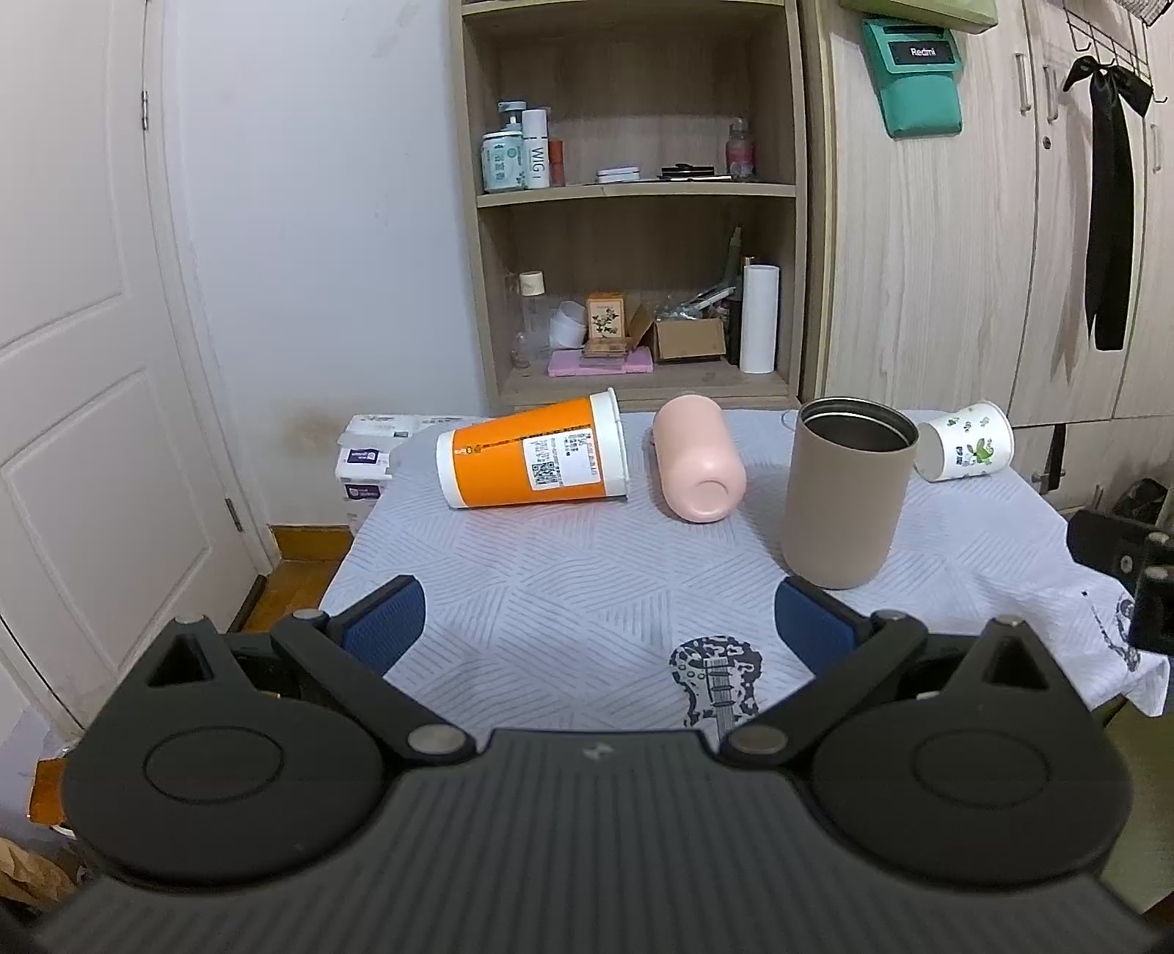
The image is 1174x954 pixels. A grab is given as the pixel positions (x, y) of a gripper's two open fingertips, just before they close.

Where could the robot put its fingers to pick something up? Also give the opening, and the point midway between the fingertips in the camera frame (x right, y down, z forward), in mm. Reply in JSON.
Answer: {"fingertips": [[640, 456], [747, 460]], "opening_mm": 84, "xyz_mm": [77, 6, 420]}

